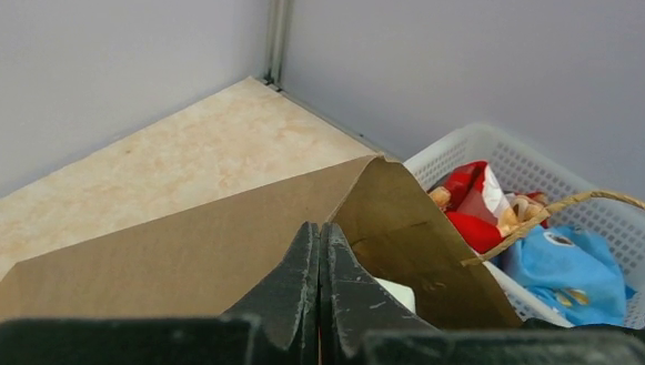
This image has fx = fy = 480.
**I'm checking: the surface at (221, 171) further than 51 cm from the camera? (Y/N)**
Y

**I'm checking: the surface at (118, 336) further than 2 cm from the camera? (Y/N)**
Y

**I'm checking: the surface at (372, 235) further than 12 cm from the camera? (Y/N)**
Y

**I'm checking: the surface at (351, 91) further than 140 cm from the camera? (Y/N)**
N

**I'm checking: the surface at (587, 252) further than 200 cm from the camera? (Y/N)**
N

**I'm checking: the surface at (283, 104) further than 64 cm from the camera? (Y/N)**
Y

